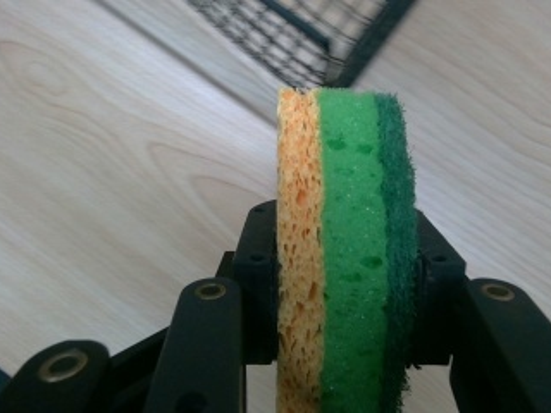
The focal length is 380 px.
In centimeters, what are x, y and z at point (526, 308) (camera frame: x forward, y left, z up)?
(6.4, -4.5, -1.8)

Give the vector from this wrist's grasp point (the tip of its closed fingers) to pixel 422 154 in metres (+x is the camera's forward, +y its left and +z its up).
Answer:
(0.076, -0.059, 0.033)

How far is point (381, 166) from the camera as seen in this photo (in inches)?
2.87

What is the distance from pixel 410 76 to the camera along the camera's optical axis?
0.621 ft

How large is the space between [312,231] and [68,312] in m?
0.175

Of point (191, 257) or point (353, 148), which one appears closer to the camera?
point (353, 148)

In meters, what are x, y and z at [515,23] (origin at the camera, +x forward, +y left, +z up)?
(0.187, -0.126, 0.096)

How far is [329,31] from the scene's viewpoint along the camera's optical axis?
0.632 feet

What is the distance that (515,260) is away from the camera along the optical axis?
0.182m

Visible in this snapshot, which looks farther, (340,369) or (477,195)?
(477,195)

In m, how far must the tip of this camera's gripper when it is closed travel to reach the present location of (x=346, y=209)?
0.040

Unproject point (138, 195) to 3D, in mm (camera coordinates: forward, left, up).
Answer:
(197, 70, 6)

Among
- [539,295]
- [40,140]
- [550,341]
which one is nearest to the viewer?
[550,341]

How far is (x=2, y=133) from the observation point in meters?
0.203

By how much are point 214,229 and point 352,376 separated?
0.133 m

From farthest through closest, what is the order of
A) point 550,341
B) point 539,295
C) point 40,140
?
1. point 40,140
2. point 539,295
3. point 550,341

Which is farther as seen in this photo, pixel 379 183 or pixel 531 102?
pixel 531 102

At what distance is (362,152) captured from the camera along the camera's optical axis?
7.4cm

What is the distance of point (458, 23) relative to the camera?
189mm

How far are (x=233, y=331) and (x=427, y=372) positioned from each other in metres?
0.160

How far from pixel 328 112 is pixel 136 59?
159mm

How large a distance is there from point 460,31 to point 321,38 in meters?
0.073

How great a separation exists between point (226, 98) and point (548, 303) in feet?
0.642

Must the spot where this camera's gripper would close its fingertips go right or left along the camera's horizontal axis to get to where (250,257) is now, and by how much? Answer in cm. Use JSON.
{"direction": "left", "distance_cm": 2.1}

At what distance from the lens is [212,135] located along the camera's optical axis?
0.642 ft

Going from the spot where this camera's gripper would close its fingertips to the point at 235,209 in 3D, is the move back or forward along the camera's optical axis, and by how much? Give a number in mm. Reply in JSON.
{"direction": "forward", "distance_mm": 82}

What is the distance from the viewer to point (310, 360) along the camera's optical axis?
7.2 centimetres
